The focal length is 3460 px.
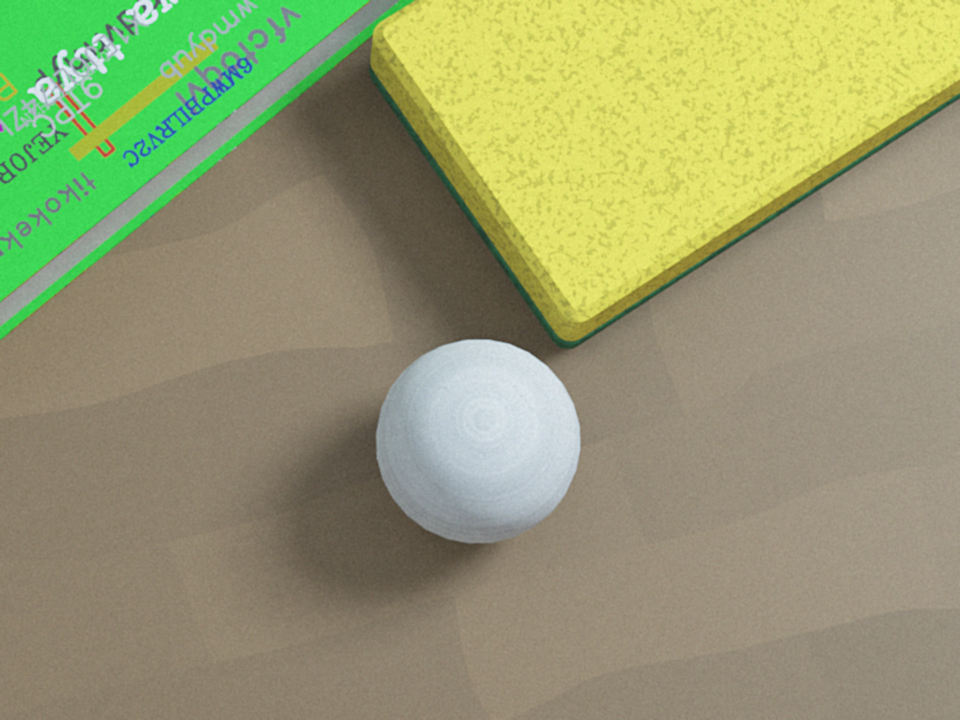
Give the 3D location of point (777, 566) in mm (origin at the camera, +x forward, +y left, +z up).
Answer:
(694, -60, -41)

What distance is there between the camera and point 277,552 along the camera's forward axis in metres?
0.688

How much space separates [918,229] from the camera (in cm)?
71.3

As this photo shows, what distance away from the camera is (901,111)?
69.3cm

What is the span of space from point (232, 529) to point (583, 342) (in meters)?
0.080

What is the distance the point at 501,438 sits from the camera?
2.153ft

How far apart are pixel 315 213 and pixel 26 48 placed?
68 millimetres

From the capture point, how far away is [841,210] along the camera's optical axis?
0.713 meters

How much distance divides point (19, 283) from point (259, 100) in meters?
0.065

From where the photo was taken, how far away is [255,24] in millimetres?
687

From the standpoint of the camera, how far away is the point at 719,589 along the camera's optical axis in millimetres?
692

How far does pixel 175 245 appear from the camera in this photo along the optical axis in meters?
0.701

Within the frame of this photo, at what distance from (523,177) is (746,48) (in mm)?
53

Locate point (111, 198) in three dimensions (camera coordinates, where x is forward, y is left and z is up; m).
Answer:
(0.676, 0.072, 0.032)
